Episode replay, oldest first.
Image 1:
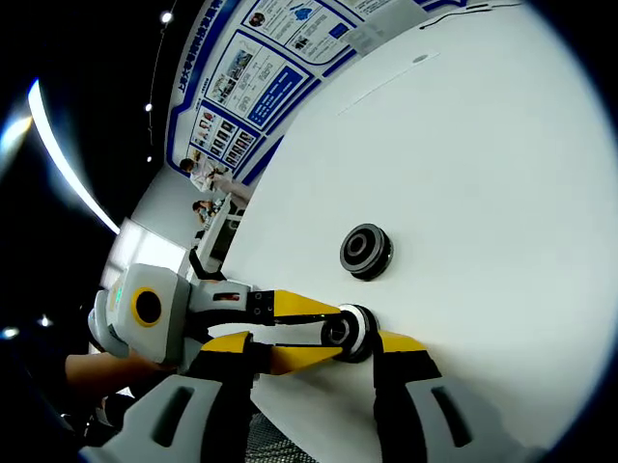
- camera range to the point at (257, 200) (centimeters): 62.0
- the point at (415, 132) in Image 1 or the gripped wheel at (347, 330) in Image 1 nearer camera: gripped wheel at (347, 330) in Image 1
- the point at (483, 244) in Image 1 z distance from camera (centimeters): 9.3
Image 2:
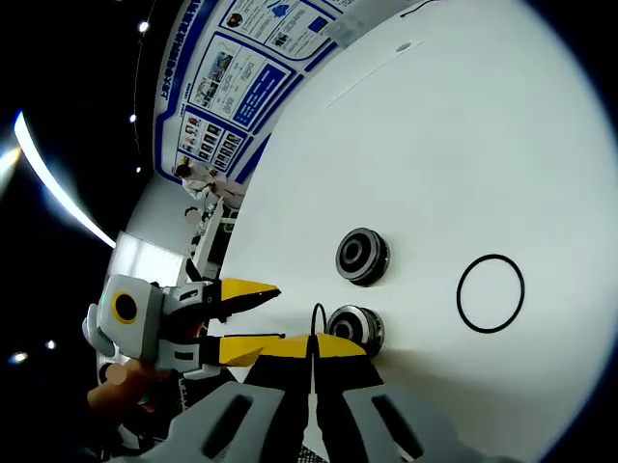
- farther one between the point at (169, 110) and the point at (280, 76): point at (169, 110)
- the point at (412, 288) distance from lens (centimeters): 12.3
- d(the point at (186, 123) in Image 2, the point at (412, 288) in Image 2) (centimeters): 333.7
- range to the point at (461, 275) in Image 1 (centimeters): 9.8
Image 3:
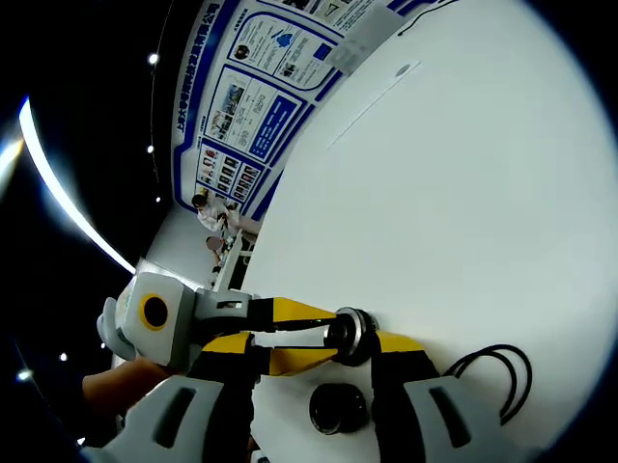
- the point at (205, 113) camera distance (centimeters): 198.4
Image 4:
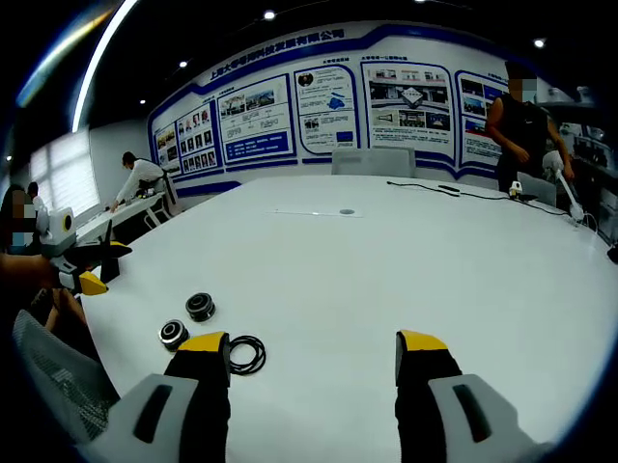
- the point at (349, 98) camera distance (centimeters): 172.2
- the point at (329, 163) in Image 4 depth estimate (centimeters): 217.3
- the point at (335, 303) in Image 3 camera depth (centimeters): 18.5
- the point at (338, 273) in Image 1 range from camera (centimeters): 18.8
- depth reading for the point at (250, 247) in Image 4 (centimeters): 41.1
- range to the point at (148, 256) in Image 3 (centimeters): 328.5
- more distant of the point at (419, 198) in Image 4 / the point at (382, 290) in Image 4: point at (419, 198) in Image 4
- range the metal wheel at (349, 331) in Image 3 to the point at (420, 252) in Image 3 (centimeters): 7.1
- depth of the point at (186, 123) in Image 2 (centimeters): 222.2
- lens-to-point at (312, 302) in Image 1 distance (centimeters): 13.6
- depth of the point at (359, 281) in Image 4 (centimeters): 28.4
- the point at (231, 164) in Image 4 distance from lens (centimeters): 259.9
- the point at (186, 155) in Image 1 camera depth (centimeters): 309.5
